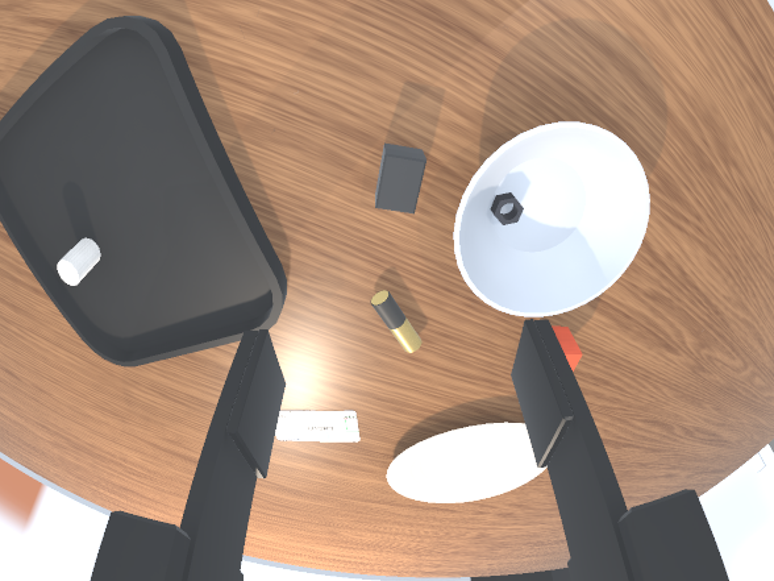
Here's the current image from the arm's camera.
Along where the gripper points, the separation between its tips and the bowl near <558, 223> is 13.8 cm.
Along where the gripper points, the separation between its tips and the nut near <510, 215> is 13.3 cm.
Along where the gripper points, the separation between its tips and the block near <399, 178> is 11.7 cm.
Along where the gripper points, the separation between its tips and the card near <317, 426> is 13.8 cm.
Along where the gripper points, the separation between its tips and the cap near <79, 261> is 11.0 cm.
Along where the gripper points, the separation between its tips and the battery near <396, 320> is 12.6 cm.
